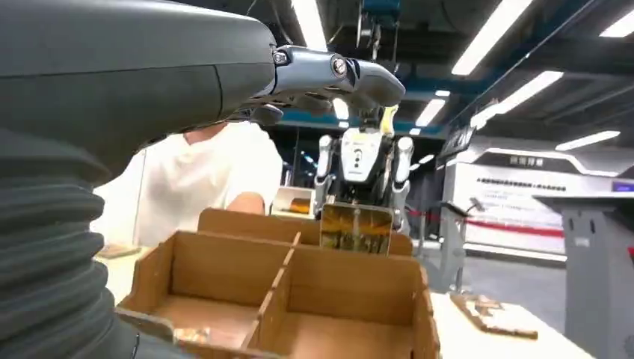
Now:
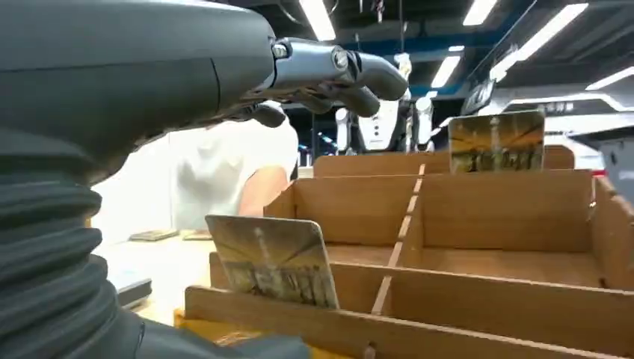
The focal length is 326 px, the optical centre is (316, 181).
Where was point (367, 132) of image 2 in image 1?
[347, 163]
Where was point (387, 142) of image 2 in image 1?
[366, 175]
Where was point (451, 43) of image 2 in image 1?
[438, 87]
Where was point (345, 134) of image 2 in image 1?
[326, 161]
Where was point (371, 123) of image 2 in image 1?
[353, 154]
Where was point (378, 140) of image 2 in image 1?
[357, 173]
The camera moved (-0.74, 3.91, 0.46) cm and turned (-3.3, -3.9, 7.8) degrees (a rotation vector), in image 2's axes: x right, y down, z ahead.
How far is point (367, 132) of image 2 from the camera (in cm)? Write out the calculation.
Same point in image 1: (347, 163)
Lens distortion: small
Without the rotation = (347, 163) rotated by (3.3, 3.9, -7.8) degrees = (366, 138)
Parallax in y = 138 - 132 = 6 px, too small to triangulate
Depth: about 209.1 cm
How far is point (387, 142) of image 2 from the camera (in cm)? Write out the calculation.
Same point in image 1: (366, 175)
Lens distortion: small
Without the rotation = (366, 175) rotated by (3.3, 3.9, -7.8) degrees = (387, 148)
Parallax in y = 148 - 142 = 6 px, too small to triangulate
Depth: about 203.9 cm
